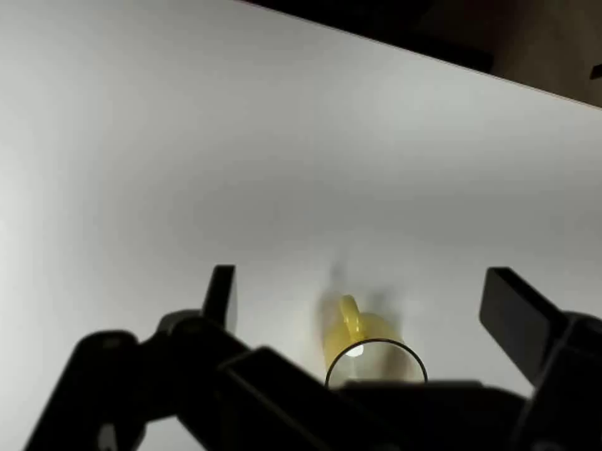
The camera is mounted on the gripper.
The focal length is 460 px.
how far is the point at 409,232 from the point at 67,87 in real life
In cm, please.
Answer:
Approximately 38.5 centimeters
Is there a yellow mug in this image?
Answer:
Yes
